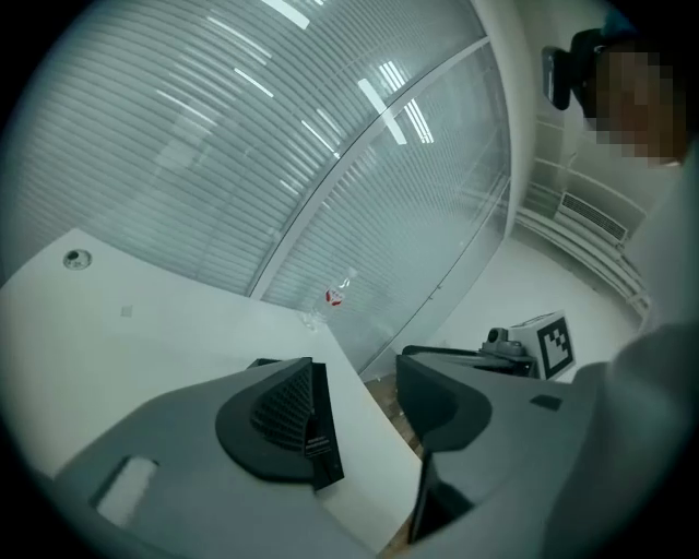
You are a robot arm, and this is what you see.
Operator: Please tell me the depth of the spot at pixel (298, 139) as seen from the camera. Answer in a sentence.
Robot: The spot at pixel (298, 139) lies at roughly 31.3 centimetres from the camera.
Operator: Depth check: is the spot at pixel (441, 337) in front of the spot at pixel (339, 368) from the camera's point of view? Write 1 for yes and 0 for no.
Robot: 0
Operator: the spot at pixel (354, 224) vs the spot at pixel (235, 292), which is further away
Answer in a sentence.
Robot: In this photo, of the spot at pixel (354, 224) and the spot at pixel (235, 292), the more distant one is the spot at pixel (354, 224).
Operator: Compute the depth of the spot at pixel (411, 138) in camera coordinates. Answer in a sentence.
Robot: As far as I can tell, the spot at pixel (411, 138) is 43.6 centimetres from the camera.
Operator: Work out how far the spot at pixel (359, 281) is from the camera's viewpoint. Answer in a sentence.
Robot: In camera coordinates, the spot at pixel (359, 281) has a depth of 69.8 centimetres.
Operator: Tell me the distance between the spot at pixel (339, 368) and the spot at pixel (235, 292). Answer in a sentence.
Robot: Measured in 3D, the distance from the spot at pixel (339, 368) to the spot at pixel (235, 292) is 37.8 centimetres.
